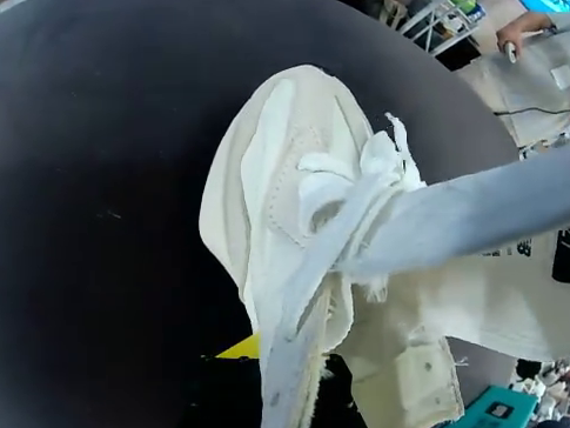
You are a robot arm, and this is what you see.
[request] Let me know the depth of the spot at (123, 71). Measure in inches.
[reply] 5.9 inches
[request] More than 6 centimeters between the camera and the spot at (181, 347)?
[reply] Yes
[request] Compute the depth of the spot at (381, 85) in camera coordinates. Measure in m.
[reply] 0.249 meters
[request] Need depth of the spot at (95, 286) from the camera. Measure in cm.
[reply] 12.4 centimeters
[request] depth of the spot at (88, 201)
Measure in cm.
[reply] 13.1 centimeters
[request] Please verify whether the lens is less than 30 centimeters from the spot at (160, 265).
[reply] Yes
